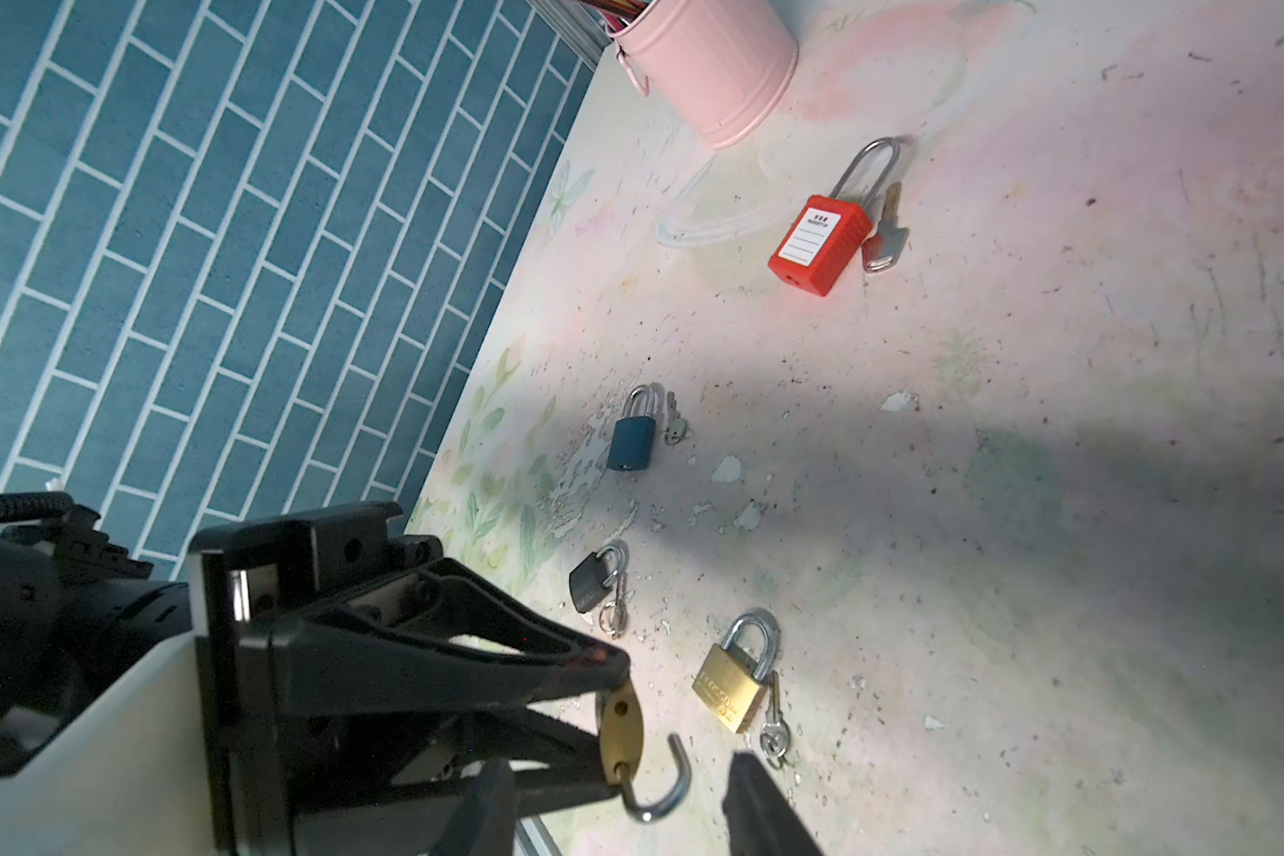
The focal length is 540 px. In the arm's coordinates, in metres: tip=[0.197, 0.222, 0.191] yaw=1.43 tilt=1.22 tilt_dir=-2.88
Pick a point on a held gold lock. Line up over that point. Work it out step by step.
Held gold lock: pixel (621, 724)
Going straight down, the gripper lands at: (961, 811)
Offset right in the picture ≈ -0.021 m
Offset up in the picture ≈ 0.014 m
Picture right, in the arm's axes = (cos(yaw), sin(yaw)) = (cos(1.43), sin(1.43)) = (0.140, 0.990)
Picture up, in the arm's axes = (-sin(yaw), cos(yaw)) = (-0.990, 0.140)
Move = offset right * picture right + offset up * picture up = -0.021 * (0.140, 0.990) + 0.014 * (-0.990, 0.140) = (-0.017, -0.019) m
Goal = tip + move = (0.197, 0.222) + (-0.017, -0.019) = (0.180, 0.203) m
Distance to move = sqrt((-0.017)^2 + (-0.019)^2) = 0.025 m
Lined up to begin with (within 0.02 m)? 0.025 >= 0.02, so no
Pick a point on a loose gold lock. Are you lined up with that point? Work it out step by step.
Loose gold lock: pixel (732, 686)
Going straight down, the gripper lands at: (961, 811)
Offset right in the picture ≈ -0.085 m
Offset up in the picture ≈ 0.055 m
Picture right, in the arm's axes = (cos(yaw), sin(yaw)) = (cos(1.43), sin(1.43)) = (0.140, 0.990)
Picture up, in the arm's axes = (-sin(yaw), cos(yaw)) = (-0.990, 0.140)
Move = offset right * picture right + offset up * picture up = -0.085 * (0.140, 0.990) + 0.055 * (-0.990, 0.140) = (-0.066, -0.076) m
Goal = tip + move = (0.197, 0.222) + (-0.066, -0.076) = (0.131, 0.146) m
Distance to move = sqrt((-0.066)^2 + (-0.076)^2) = 0.101 m
Lined up (within 0.02 m)? 0.101 >= 0.02, so no
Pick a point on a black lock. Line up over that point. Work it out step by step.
Black lock: pixel (589, 582)
Going straight down, the gripper lands at: (961, 811)
Offset right in the picture ≈ -0.192 m
Offset up in the picture ≈ 0.136 m
Picture right, in the arm's axes = (cos(yaw), sin(yaw)) = (cos(1.43), sin(1.43)) = (0.140, 0.990)
Picture up, in the arm's axes = (-sin(yaw), cos(yaw)) = (-0.990, 0.140)
Move = offset right * picture right + offset up * picture up = -0.192 * (0.140, 0.990) + 0.136 * (-0.990, 0.140) = (-0.162, -0.171) m
Goal = tip + move = (0.197, 0.222) + (-0.162, -0.171) = (0.035, 0.051) m
Distance to move = sqrt((-0.162)^2 + (-0.171)^2) = 0.236 m
Lined up to begin with (within 0.02 m)? 0.236 >= 0.02, so no
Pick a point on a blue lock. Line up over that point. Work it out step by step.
Blue lock: pixel (633, 443)
Going straight down, the gripper lands at: (961, 811)
Offset right in the picture ≈ -0.140 m
Offset up in the picture ≈ 0.221 m
Picture right, in the arm's axes = (cos(yaw), sin(yaw)) = (cos(1.43), sin(1.43)) = (0.140, 0.990)
Picture up, in the arm's axes = (-sin(yaw), cos(yaw)) = (-0.990, 0.140)
Move = offset right * picture right + offset up * picture up = -0.140 * (0.140, 0.990) + 0.221 * (-0.990, 0.140) = (-0.238, -0.108) m
Goal = tip + move = (0.197, 0.222) + (-0.238, -0.108) = (-0.041, 0.114) m
Distance to move = sqrt((-0.238)^2 + (-0.108)^2) = 0.261 m
Lined up to begin with (within 0.02 m)? 0.261 >= 0.02, so no
